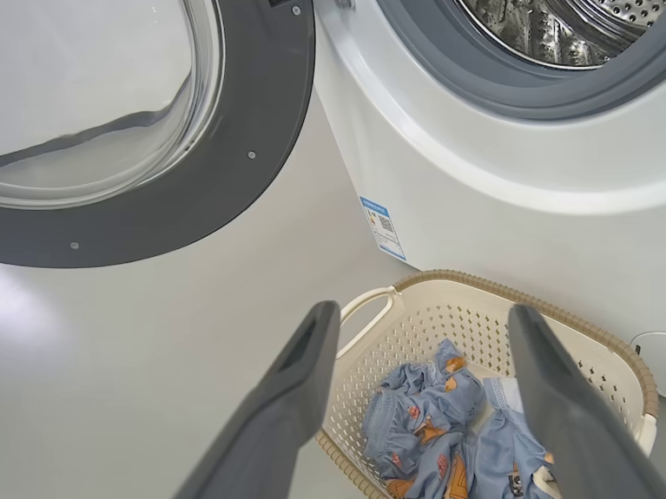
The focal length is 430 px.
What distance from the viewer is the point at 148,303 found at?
2.775 ft

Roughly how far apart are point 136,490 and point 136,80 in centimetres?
46.2

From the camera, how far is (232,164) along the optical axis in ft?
1.540

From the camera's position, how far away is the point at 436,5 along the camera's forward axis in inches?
15.21

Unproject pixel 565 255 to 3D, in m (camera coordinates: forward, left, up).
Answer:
(0.367, -0.211, -0.006)

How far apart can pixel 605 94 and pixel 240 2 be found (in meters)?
0.309

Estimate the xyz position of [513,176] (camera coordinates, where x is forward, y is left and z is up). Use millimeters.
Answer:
(383, -167, 68)

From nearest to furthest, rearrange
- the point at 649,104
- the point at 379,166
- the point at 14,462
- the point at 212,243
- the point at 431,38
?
the point at 649,104 → the point at 431,38 → the point at 379,166 → the point at 14,462 → the point at 212,243

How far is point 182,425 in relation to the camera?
604 mm

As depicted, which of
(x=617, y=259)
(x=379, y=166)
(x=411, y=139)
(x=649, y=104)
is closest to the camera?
(x=649, y=104)

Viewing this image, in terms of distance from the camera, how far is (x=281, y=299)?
28.71 inches

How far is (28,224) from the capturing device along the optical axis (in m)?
0.445

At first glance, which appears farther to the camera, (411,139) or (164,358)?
(164,358)

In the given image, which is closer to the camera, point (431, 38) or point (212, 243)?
point (431, 38)

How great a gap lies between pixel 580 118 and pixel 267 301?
1.834 ft

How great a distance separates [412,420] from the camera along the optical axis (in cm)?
43.0

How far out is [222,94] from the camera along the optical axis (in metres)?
0.423

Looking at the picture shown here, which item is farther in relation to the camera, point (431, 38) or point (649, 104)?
point (431, 38)

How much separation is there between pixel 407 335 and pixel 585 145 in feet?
0.940

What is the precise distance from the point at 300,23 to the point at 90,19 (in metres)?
0.171

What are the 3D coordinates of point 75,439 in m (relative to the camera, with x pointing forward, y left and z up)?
(0.650, 0.351, -0.262)

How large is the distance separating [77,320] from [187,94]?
63.3cm

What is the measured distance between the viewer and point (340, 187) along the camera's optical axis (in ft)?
3.082
